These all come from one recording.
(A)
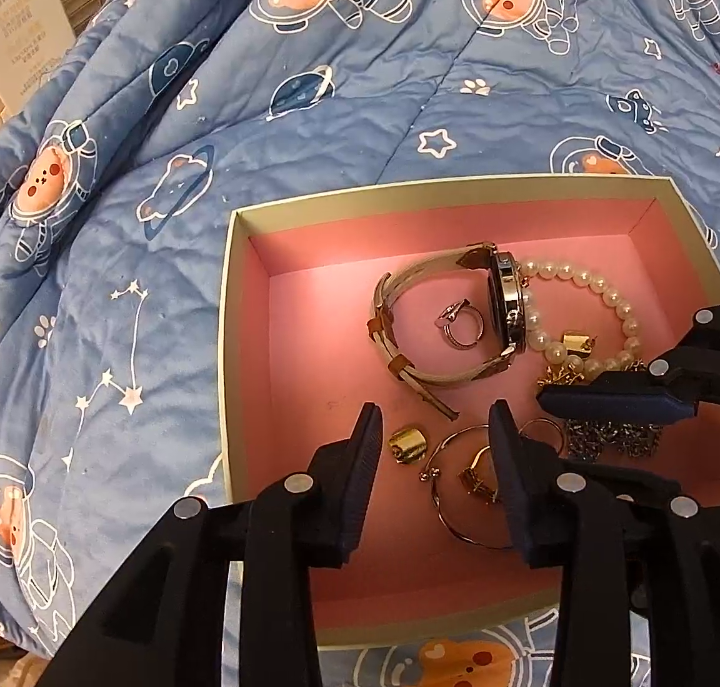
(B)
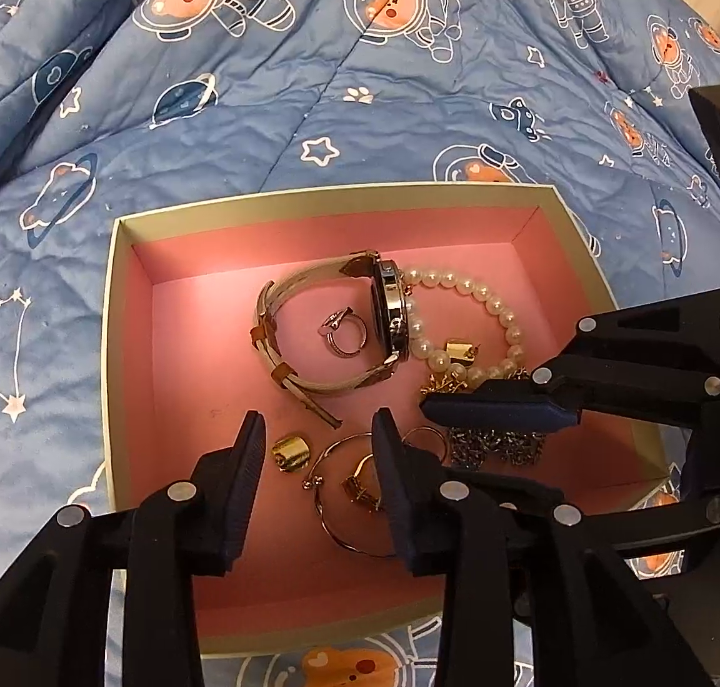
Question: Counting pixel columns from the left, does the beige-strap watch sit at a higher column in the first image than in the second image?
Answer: yes

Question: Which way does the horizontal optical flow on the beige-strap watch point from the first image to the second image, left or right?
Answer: left

